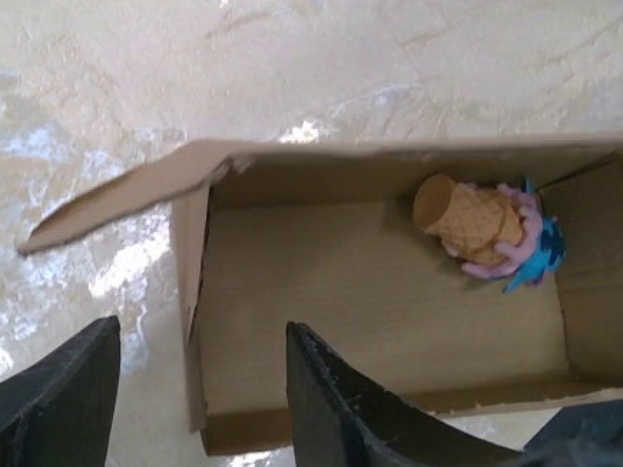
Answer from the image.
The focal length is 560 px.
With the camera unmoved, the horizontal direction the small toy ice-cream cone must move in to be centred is left.
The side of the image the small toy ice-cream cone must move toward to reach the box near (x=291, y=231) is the left.
